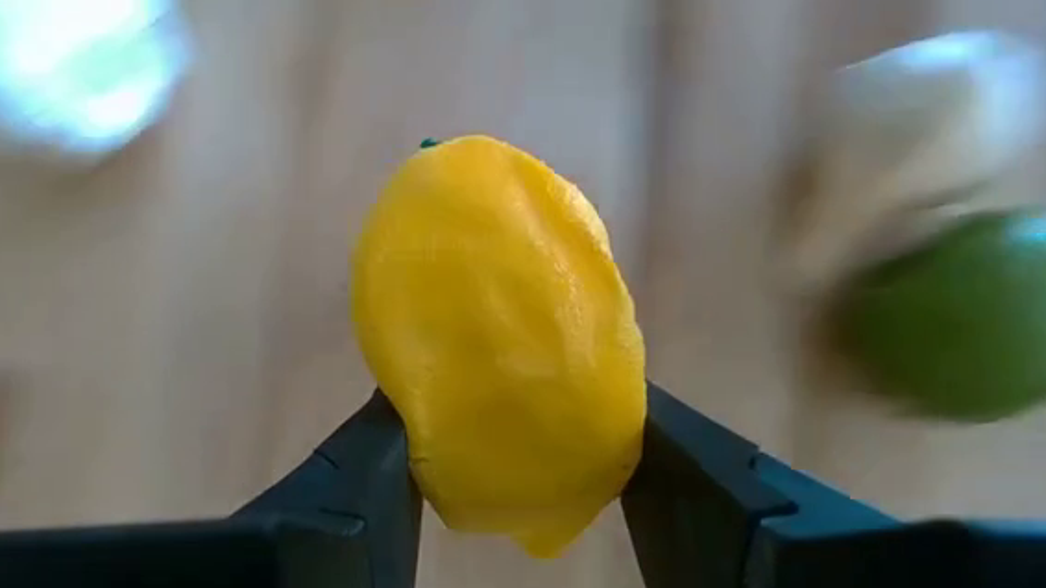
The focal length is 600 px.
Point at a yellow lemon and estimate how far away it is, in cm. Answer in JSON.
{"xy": [499, 337], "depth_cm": 8.3}
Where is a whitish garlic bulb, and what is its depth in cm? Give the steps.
Location: (936, 117)
Edges: (875, 56), (944, 222)
Size in the image = sqrt((944 - 875)^2 + (222 - 56)^2) = 180 px
Physical size: about 4.2 cm
Distance from the camera = focal length * physical size / size in the image = 600 * 4.2 / 180 = 14.0 cm
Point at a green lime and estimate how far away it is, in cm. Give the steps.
Location: (948, 311)
Edges: (947, 230), (947, 416)
Size in the image = 416 - 230 = 186 px
Physical size: about 4.2 cm
Distance from the camera = focal length * physical size / size in the image = 600 * 4.2 / 186 = 13.5 cm
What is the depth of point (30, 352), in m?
0.162
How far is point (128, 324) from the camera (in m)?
0.163
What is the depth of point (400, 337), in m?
0.087
